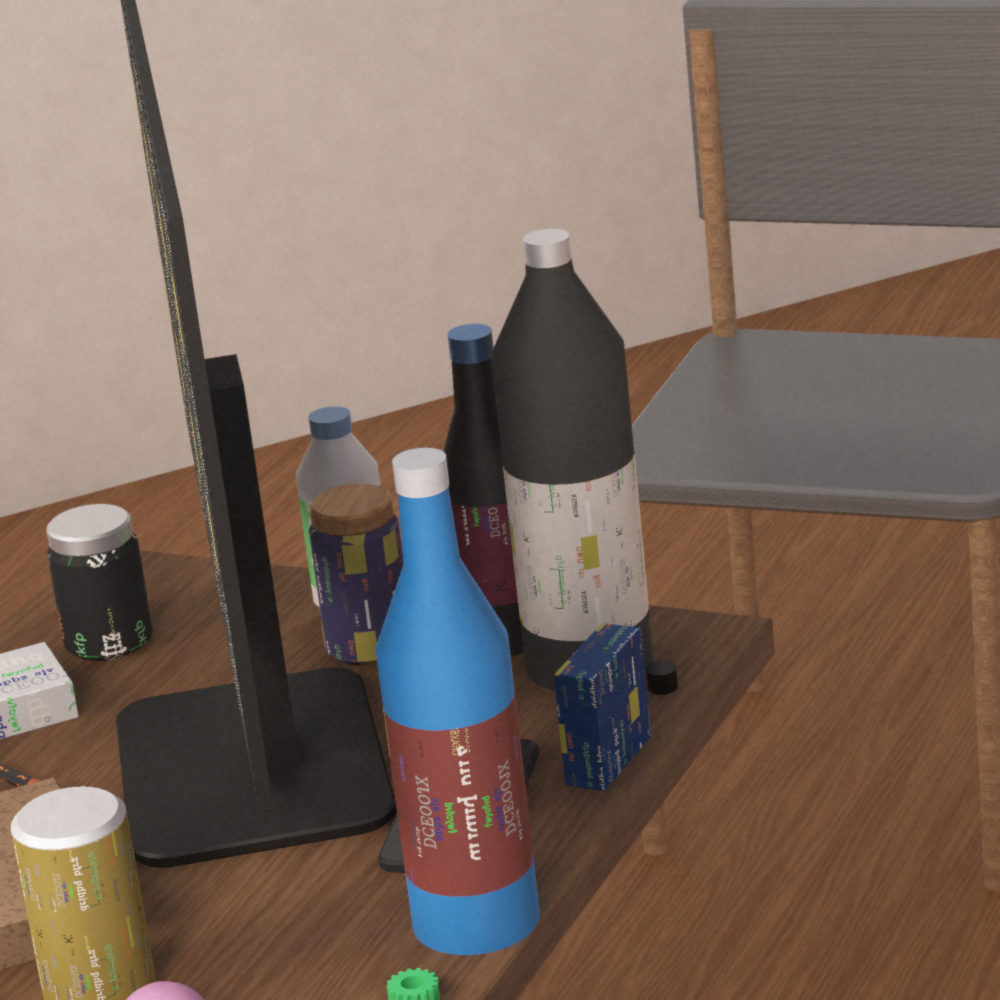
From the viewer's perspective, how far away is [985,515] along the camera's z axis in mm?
3097

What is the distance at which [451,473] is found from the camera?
82.93 inches

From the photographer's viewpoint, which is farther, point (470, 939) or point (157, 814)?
point (157, 814)

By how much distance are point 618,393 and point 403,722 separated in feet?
1.161

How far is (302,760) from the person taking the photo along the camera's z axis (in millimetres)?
2027

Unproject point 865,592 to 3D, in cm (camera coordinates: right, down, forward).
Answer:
(46.4, 11.7, 394.4)

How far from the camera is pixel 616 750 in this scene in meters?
1.979

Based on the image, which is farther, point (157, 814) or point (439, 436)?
point (439, 436)

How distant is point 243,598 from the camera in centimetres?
196.4

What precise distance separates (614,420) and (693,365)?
146.2 centimetres

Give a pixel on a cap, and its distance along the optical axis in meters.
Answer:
[662, 677], 2.074 meters

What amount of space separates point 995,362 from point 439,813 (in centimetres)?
175.2

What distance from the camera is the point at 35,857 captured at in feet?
5.730

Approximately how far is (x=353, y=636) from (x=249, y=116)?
7.695 feet

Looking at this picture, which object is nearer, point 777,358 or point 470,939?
point 470,939

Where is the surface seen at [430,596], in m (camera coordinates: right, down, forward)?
(-0.039, 0.054, 1.736)

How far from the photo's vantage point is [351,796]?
1978 mm

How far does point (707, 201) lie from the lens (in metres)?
3.481
